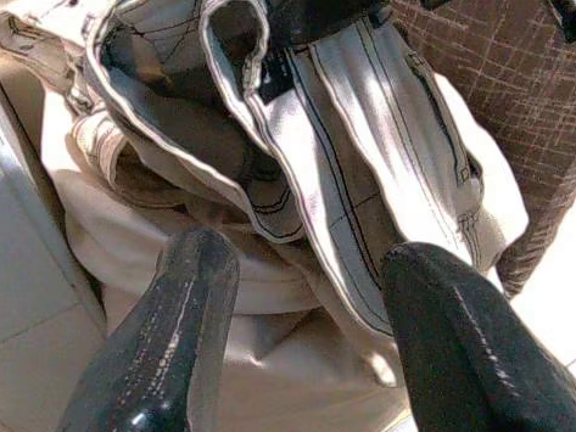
Range to pixel (381, 207)? Spell it out.
twenty-eight centimetres

Pixel (336, 93) vs pixel (340, 377), which is nearer the lens?
pixel (336, 93)

What's the camera's distance to pixel (336, 163)? Spell it out.
twenty-six centimetres

Tell me how far it is between pixel (10, 416) and pixel (381, 207). Spell it out.
forty-three centimetres

Please give distance of pixel (336, 163) from pixel (336, 93). Spell it out.
four centimetres

Please verify whether the lens is less than 10 centimetres from pixel (307, 127).
no

